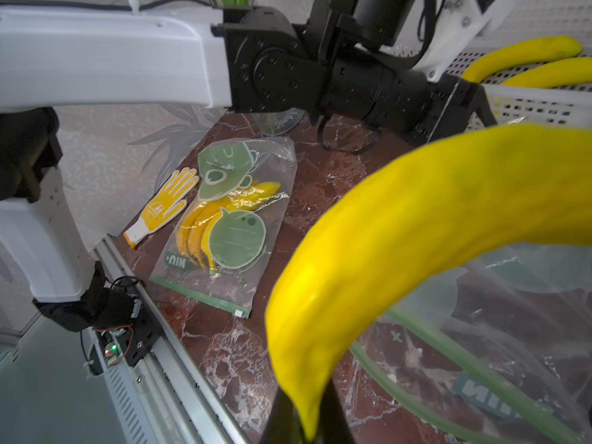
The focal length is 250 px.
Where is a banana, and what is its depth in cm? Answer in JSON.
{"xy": [551, 49], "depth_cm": 36.9}
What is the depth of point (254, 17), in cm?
18.9
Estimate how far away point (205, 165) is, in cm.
53.8
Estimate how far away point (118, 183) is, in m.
0.679
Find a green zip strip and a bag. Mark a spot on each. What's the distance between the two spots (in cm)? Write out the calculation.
Green zip strip: pixel (220, 303), depth ~ 41.7 cm
Bag: pixel (212, 262), depth ~ 45.3 cm
Offset in the image plane ~ 6.4 cm
Depth offset = 45.3 - 41.7 = 3.6 cm
Total distance = sqrt(offset in the image plane**2 + depth offset**2) = sqrt(6.4**2 + 3.6**2) = 7.3 cm
